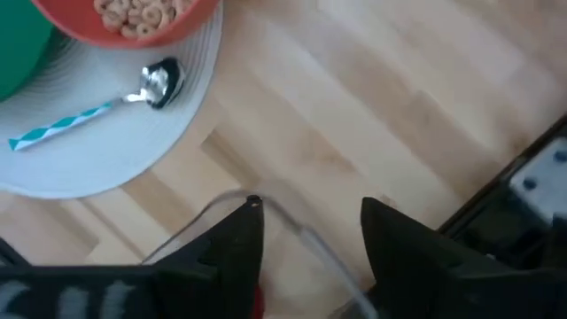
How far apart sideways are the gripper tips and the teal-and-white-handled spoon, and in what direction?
left: 12.7 centimeters
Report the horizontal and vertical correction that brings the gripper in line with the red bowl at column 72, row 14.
left: 17.3 centimeters, up: 8.4 centimeters
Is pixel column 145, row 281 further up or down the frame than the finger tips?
down
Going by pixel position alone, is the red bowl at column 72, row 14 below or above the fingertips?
above
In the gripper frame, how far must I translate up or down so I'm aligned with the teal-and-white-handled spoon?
up: 3.4 centimeters
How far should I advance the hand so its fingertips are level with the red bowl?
14.5 centimeters
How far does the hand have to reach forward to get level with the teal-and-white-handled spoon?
18.4 centimeters
